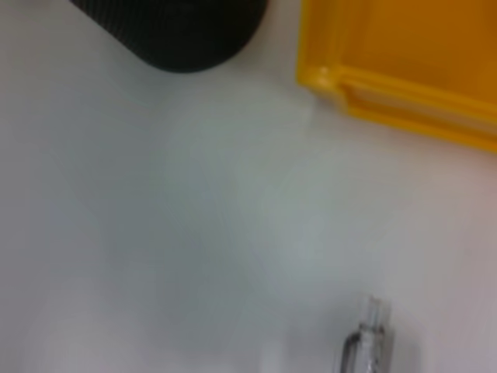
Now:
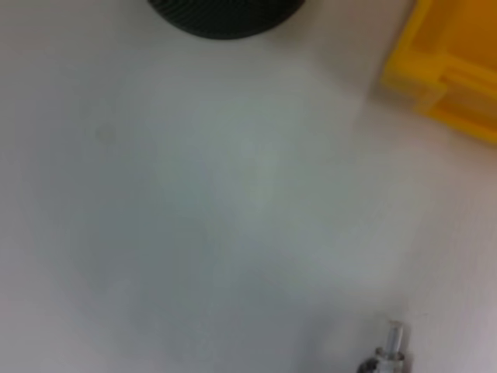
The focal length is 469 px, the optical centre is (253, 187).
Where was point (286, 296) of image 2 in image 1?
[269, 281]
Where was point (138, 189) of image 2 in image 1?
[138, 203]
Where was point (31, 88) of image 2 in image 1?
[47, 129]
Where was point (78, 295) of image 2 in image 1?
[97, 296]
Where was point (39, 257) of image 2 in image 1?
[63, 267]
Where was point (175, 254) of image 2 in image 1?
[172, 254]
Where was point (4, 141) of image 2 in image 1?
[29, 174]
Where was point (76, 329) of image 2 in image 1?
[98, 324]
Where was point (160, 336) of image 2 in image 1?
[166, 325]
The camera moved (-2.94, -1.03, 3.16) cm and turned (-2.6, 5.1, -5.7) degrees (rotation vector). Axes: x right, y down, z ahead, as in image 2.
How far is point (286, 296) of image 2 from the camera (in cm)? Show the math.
Match in image 1: (269, 281)
Lens distortion: small
With the camera's turn undone = (269, 281) rotated by (2.6, -5.1, 5.7) degrees = (219, 258)
Shift in x = 219 - 286 = -67 px
Pixels from centre = 219 - 253 = -34 px
Depth = (focal length * move right - pixels from centre * move ahead) / shift = (469 * (-2.94) - (-34) * 3.16) / (-67) = (-1378.86 - (-107.44)) / (-67) = -1271.42 / (-67) = 19.0 cm
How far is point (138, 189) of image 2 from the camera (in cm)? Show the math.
Match in image 1: (138, 203)
Lens distortion: small
With the camera's turn undone = (138, 203) rotated by (2.6, -5.1, 5.7) degrees = (93, 168)
Shift in x = 93 - 138 = -45 px
Pixels from centre = 93 - 253 = -160 px
Depth = (focal length * move right - pixels from centre * move ahead) / shift = (469 * (-2.94) - (-160) * 3.16) / (-45) = (-1378.86 - (-505.6)) / (-45) = -873.26 / (-45) = 19.4 cm
